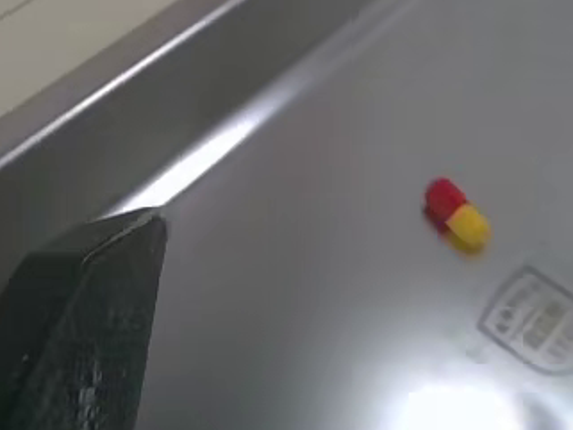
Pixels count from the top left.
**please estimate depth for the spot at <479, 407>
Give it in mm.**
It's 139mm away.

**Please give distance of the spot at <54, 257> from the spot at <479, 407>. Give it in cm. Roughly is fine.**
roughly 9cm

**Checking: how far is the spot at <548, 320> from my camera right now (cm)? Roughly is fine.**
Somewhere near 15cm.

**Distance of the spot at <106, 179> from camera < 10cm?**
nope

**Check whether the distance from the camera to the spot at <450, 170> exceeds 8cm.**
yep

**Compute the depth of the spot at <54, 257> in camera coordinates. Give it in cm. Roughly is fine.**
Around 8cm.

